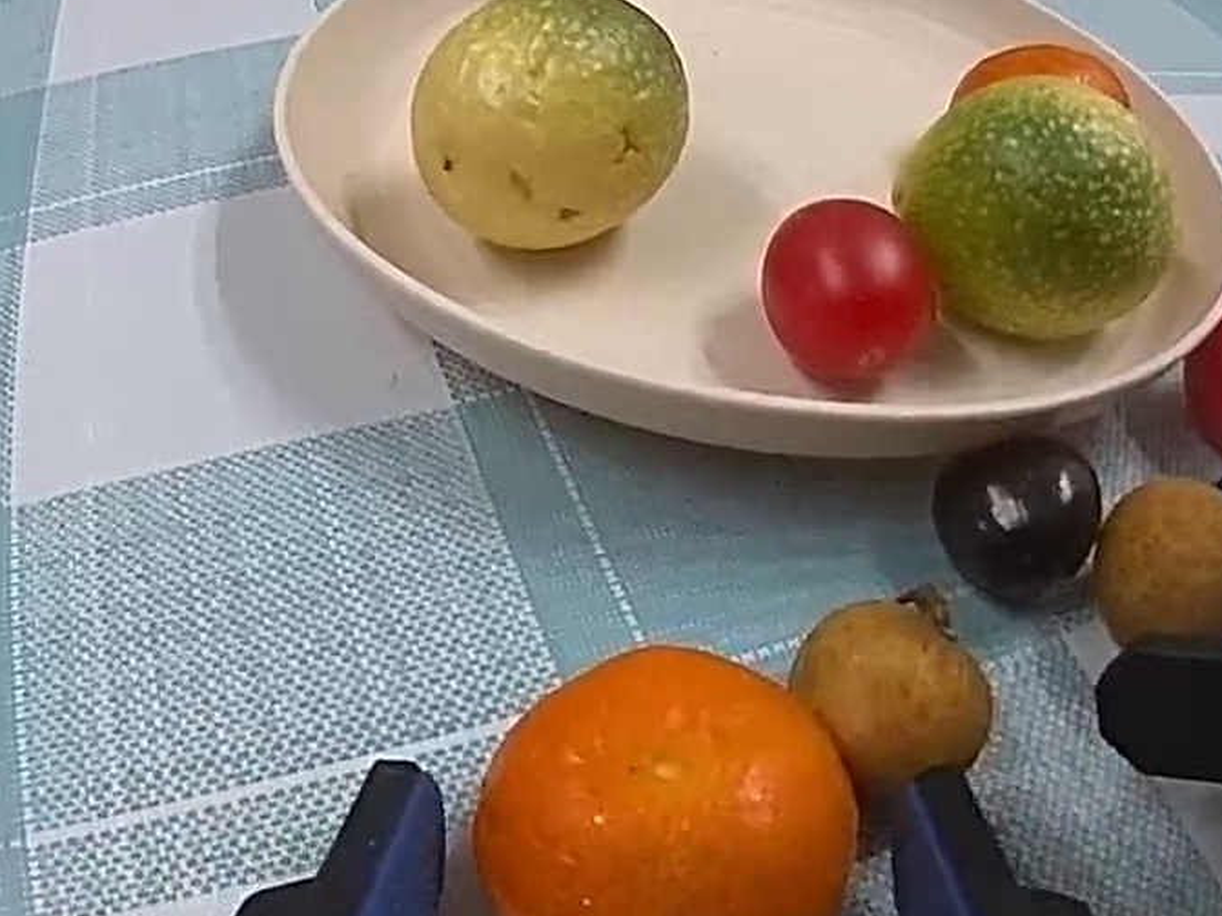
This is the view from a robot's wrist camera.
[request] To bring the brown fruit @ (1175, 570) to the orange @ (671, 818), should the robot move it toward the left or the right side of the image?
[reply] Left.
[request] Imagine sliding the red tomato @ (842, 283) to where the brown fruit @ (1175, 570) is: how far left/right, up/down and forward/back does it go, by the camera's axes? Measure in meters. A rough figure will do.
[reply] Right by 0.05 metres, down by 0.05 metres, back by 0.03 metres.
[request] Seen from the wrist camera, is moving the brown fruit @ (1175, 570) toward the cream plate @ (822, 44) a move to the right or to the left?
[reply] Left.
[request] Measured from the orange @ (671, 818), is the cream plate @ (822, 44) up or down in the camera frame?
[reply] Up.
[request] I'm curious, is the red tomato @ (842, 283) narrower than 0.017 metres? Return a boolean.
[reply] False
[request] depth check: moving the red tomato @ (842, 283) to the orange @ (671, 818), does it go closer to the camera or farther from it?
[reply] Closer.
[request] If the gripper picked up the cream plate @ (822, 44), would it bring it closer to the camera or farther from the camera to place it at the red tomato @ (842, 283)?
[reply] Closer.
